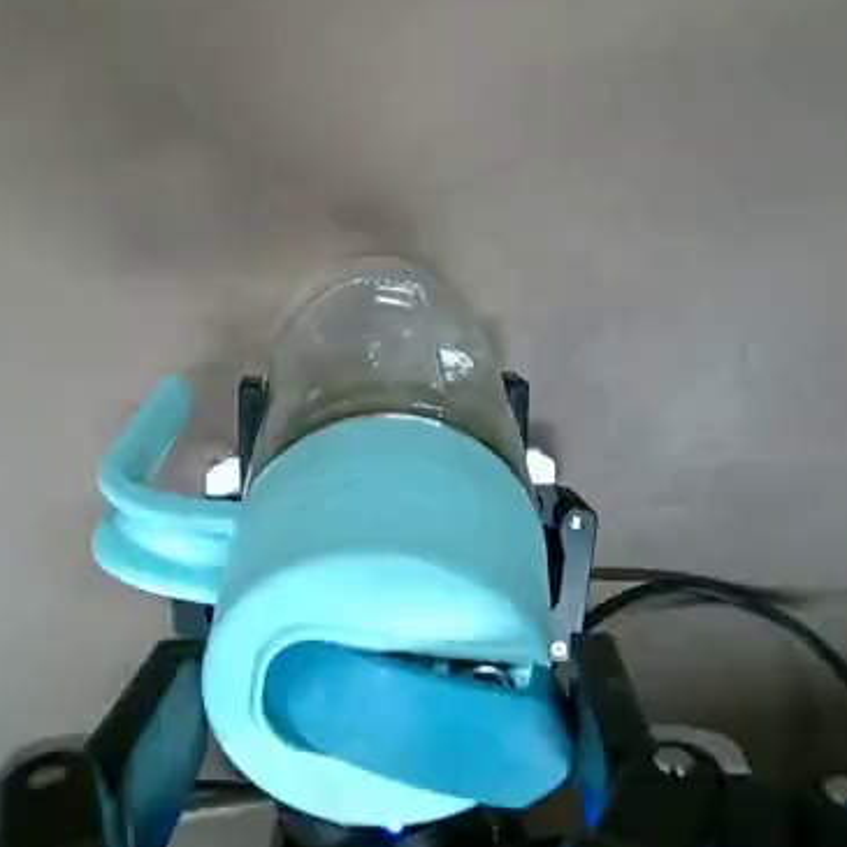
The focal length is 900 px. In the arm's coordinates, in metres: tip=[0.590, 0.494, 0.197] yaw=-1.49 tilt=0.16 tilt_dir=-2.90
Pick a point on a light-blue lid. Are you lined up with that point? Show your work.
Light-blue lid: at (377, 578)
Spot straight below the gripper: (390, 661)
Gap right in the image ≈ 0.000 m
Gap up in the image ≈ 0.024 m
Image right, in the arm's axes = (cos(yaw), sin(yaw)) = (cos(-1.49), sin(-1.49)) = (0.081, -0.997)
Image up, in the arm's axes = (-sin(yaw), cos(yaw)) = (0.997, 0.081)
Move = gap right × image right + gap up × image up = 0.000 × (0.081, -0.997) + 0.024 × (0.997, 0.081) = (0.024, 0.002) m
New position = tip + move = (0.590, 0.494) + (0.024, 0.002) = (0.614, 0.496) m
Distance to move = √(0.024² + 0.002²) = 0.024 m
Lined up (within 0.02 m)? 0.024 ≥ 0.02, so no
